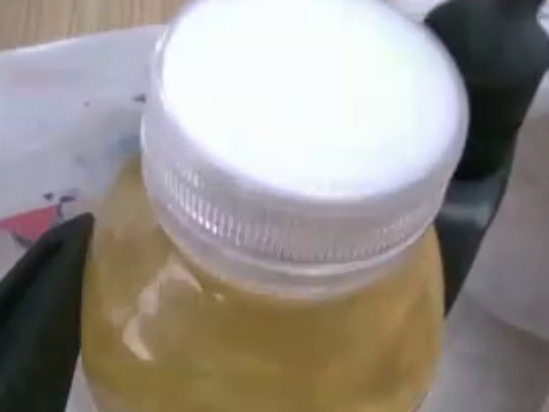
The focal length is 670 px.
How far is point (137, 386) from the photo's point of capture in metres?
0.107

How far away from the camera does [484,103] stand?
0.157m

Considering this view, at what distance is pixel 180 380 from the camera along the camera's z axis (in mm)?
104

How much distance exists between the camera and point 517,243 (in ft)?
0.908

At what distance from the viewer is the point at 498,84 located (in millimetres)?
154

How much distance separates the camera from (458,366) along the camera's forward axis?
0.255 meters

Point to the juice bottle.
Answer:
[278, 290]
